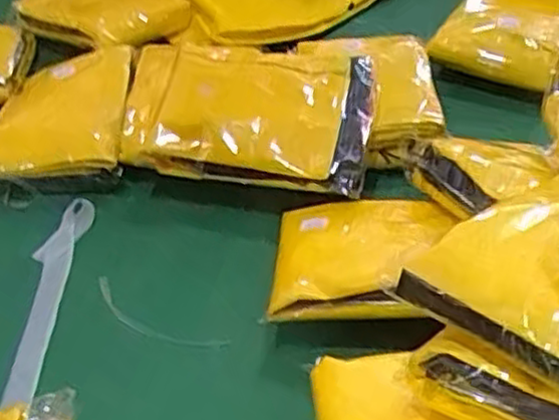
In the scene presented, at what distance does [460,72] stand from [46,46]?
0.892m

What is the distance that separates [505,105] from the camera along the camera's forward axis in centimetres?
133.1

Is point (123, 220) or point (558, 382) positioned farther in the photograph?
point (123, 220)

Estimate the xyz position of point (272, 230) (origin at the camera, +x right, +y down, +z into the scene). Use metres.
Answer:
(-0.011, 0.032, 1.123)

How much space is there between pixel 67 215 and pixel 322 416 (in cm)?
56.1

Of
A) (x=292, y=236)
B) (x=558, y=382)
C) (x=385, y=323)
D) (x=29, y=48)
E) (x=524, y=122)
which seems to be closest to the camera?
(x=558, y=382)

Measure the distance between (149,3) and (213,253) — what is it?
727 millimetres

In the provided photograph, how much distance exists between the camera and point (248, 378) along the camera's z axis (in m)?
0.957

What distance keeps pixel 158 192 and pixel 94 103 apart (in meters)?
0.203

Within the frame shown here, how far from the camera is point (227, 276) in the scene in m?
1.068

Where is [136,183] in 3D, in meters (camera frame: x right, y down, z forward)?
(-0.239, -0.045, 1.223)

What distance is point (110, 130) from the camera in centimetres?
122.1

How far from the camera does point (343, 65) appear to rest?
1.188 m

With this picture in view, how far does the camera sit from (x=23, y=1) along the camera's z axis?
158.8 cm

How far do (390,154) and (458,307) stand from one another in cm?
53.0

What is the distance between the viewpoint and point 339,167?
1.091 m

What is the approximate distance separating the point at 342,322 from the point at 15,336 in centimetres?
46.7

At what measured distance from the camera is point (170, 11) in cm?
156.1

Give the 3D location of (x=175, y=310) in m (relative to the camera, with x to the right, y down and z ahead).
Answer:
(-0.147, 0.142, 1.027)

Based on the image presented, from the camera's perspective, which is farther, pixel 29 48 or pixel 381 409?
pixel 29 48

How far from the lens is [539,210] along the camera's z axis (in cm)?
74.7

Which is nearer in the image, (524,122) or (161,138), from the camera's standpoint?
(161,138)

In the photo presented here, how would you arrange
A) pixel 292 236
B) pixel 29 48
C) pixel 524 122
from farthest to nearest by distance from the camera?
pixel 29 48 → pixel 524 122 → pixel 292 236
